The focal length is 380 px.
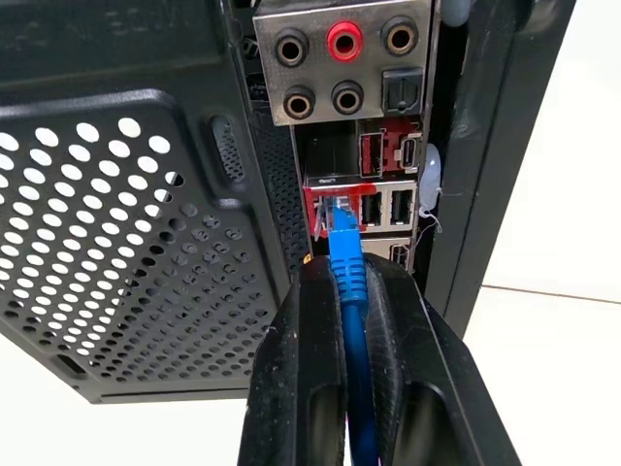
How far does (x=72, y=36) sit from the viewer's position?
0.268ft

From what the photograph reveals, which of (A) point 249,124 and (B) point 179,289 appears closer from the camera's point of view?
(A) point 249,124

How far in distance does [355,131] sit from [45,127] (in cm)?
8.2

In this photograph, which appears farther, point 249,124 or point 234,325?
point 234,325

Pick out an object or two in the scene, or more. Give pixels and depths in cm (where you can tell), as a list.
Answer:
- port (330, 206): 11.6 cm
- blue ethernet cable (350, 278)

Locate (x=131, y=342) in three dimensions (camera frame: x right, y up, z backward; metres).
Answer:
(-0.077, -0.048, -0.168)

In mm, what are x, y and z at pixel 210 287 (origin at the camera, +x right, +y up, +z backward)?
(-37, -21, -146)

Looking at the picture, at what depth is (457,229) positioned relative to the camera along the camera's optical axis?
126 mm

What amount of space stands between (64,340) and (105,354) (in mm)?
18

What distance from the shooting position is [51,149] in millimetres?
101

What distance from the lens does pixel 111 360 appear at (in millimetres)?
177

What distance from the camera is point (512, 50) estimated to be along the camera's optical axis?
0.285 feet

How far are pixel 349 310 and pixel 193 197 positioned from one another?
60 millimetres

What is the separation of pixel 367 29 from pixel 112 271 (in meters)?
0.114

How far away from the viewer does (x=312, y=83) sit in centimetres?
9.3

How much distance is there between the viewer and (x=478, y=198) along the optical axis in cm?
11.7

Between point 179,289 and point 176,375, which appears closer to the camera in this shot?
point 179,289

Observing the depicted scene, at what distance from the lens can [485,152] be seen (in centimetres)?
10.6
